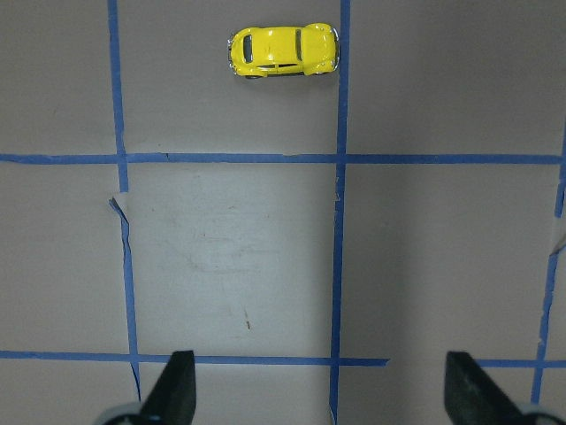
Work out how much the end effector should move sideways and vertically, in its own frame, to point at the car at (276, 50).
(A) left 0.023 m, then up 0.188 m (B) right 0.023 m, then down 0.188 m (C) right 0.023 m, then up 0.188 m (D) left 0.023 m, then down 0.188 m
A
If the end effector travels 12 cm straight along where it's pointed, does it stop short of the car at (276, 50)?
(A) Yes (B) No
A
